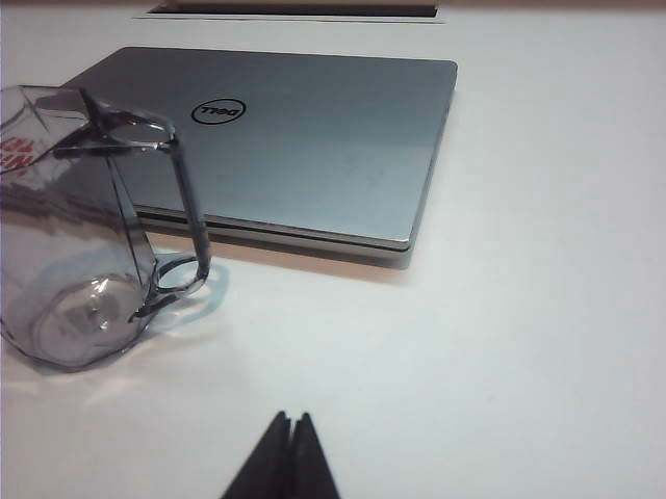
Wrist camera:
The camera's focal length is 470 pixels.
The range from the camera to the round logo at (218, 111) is three hundred forty-nine millimetres.
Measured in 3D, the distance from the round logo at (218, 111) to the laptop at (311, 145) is eighty-nine millimetres.
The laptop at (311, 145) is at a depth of three hundred six millimetres.
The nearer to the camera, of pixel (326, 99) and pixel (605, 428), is pixel (605, 428).
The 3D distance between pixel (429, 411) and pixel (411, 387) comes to twelve millimetres.
